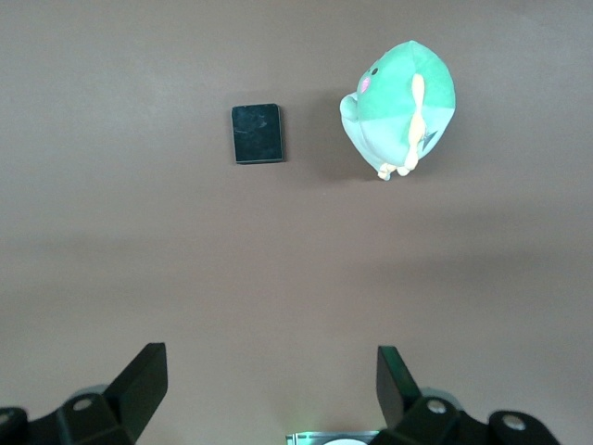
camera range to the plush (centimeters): 36
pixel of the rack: not in this picture
